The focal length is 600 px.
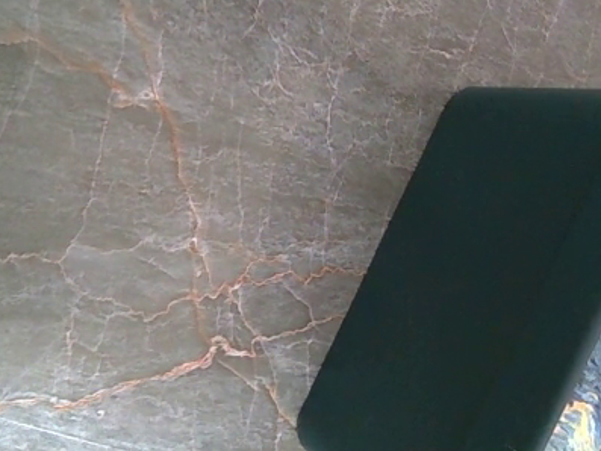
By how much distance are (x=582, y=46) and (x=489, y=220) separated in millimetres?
95

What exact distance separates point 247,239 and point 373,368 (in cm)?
4.9

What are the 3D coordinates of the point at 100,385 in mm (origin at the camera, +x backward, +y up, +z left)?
(-145, -39, 49)

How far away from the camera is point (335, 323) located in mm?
177

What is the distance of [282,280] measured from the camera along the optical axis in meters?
0.164

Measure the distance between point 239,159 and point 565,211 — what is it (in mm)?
78

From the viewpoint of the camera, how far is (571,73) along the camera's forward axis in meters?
0.205

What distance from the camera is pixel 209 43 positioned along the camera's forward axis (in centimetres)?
14.2

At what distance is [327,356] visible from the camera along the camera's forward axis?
17.7 centimetres

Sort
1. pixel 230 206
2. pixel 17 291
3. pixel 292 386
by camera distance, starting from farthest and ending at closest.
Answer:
1. pixel 292 386
2. pixel 230 206
3. pixel 17 291

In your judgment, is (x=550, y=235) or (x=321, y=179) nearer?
(x=550, y=235)

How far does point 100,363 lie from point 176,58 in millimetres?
75

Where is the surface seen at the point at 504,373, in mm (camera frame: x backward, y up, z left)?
(-124, -31, -44)

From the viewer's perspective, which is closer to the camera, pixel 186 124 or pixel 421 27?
pixel 186 124

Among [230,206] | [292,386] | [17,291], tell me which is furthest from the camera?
[292,386]

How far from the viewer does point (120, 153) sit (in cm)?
13.7

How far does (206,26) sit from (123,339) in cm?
7.7

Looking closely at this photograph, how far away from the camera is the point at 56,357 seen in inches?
5.44

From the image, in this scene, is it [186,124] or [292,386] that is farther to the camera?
[292,386]

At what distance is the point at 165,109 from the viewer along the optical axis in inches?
5.50

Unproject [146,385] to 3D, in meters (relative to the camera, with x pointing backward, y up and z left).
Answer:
(-0.151, -0.041, 0.040)

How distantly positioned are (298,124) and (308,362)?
0.069 metres

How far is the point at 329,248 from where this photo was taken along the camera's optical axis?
0.170 m
